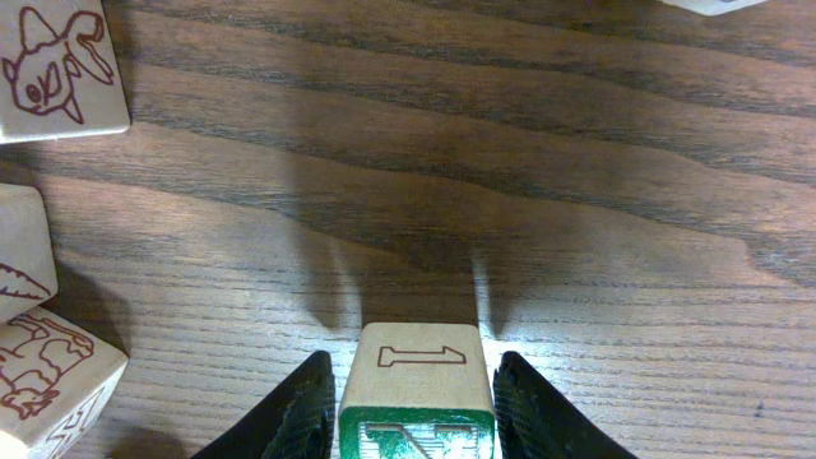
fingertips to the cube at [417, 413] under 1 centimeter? no
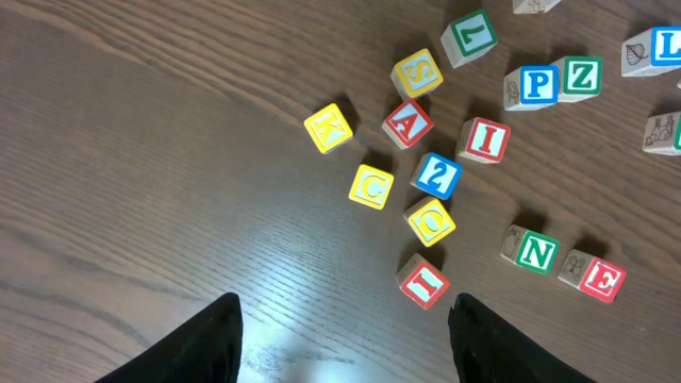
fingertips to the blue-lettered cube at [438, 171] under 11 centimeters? no
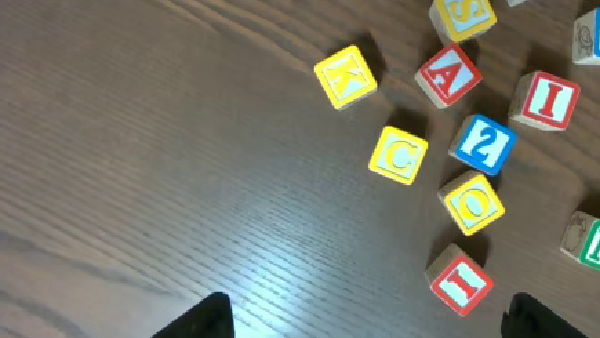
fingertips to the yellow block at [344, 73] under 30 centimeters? yes
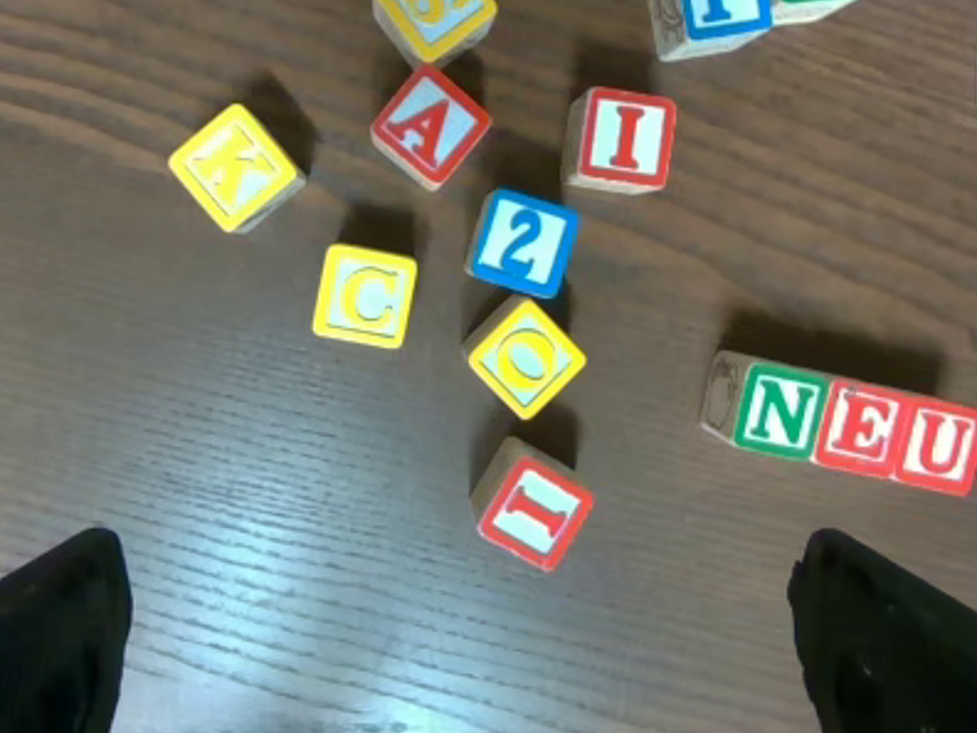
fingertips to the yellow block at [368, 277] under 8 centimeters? no
